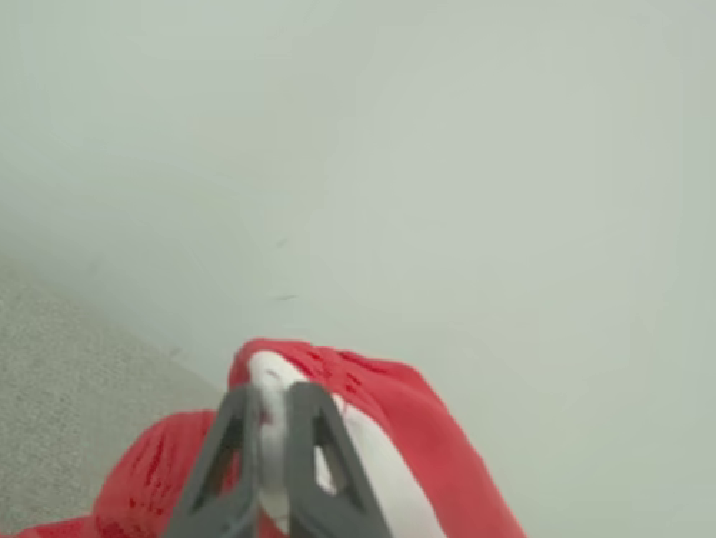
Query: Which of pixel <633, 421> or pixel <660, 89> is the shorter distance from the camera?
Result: Pixel <633, 421> and pixel <660, 89> differ in depth, and the closer of them is pixel <660, 89>.
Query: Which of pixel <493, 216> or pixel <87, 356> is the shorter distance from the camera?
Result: Pixel <493, 216> and pixel <87, 356> differ in depth, and the closer of them is pixel <87, 356>.
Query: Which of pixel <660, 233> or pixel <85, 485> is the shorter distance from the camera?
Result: Pixel <660, 233> and pixel <85, 485> differ in depth, and the closer of them is pixel <85, 485>.
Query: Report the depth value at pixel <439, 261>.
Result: The camera is separated from pixel <439, 261> by 536 mm.
